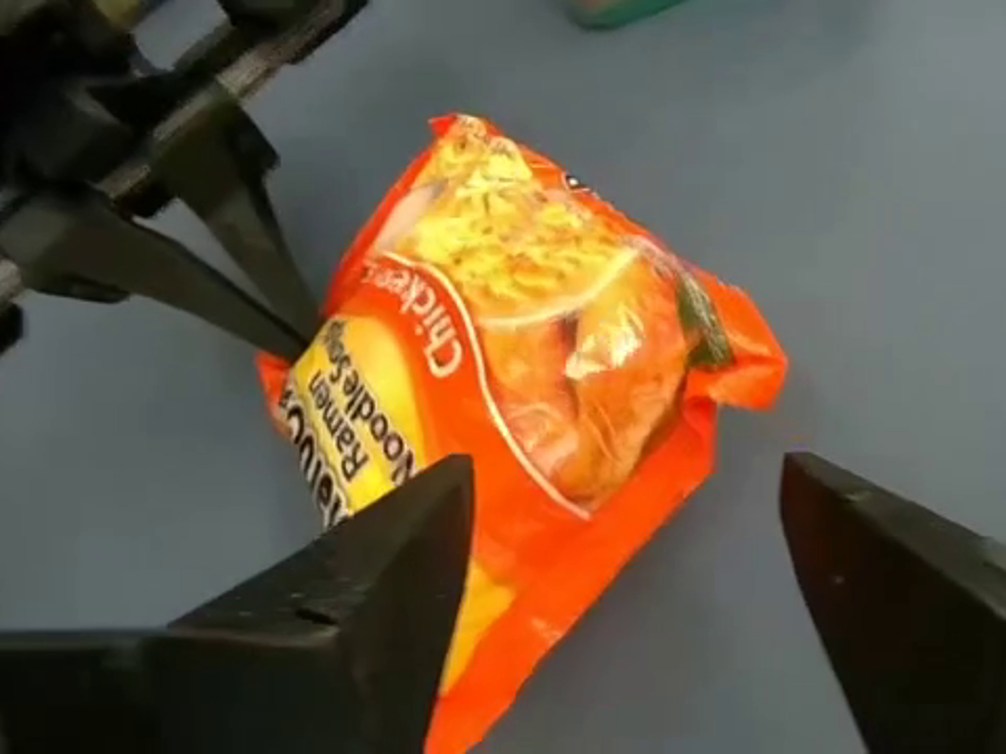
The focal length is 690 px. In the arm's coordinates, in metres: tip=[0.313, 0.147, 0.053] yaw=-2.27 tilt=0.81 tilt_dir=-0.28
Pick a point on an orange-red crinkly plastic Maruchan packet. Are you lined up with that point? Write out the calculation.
Orange-red crinkly plastic Maruchan packet: pixel (533, 346)
Spot straight below the gripper: (723, 537)
Error right in the picture: about -0.028 m
Error up in the picture: about 0.034 m
Picture right, in the arm's axes = (cos(yaw), sin(yaw)) = (cos(-2.27), sin(-2.27)) = (-0.644, -0.765)
Picture up, in the arm's axes = (-sin(yaw), cos(yaw)) = (0.765, -0.644)
Move = error right * picture right + error up * picture up = -0.028 * (-0.644, -0.765) + 0.034 * (0.765, -0.644) = (0.044, 0.000) m
Goal = tip + move = (0.313, 0.147) + (0.044, 0.000) = (0.357, 0.147) m
Length of the move = sqrt(0.044^2 + 0.000^2) = 0.044 m
Lined up (within 0.02 m)? 0.044 >= 0.02, so no
